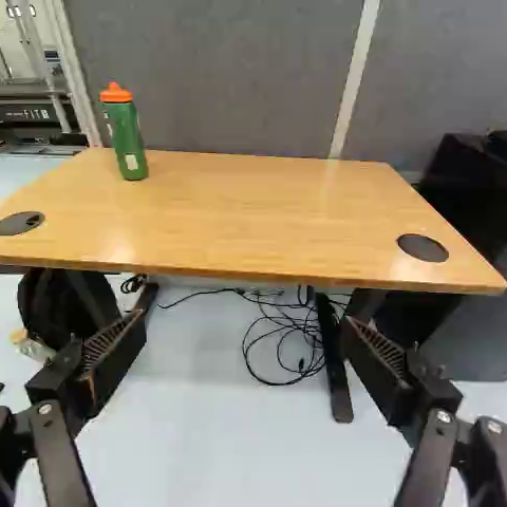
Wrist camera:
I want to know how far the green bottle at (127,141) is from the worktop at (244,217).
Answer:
roughly 0.361 meters
